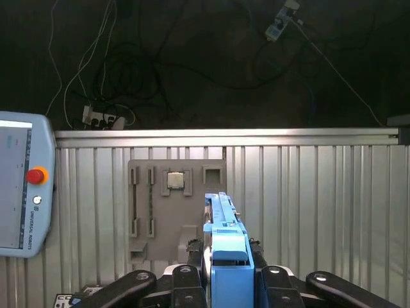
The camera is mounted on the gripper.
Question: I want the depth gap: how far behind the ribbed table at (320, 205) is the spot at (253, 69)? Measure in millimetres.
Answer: Around 803 mm

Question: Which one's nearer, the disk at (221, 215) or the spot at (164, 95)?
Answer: The disk at (221, 215)

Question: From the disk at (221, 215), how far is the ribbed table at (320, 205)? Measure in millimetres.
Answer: Around 452 mm

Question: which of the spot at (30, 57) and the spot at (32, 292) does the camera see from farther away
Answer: The spot at (30, 57)

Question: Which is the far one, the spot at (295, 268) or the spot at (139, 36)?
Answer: The spot at (139, 36)

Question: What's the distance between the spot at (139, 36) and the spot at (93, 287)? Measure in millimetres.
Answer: Around 1239 mm

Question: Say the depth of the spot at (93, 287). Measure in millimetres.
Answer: Around 505 mm

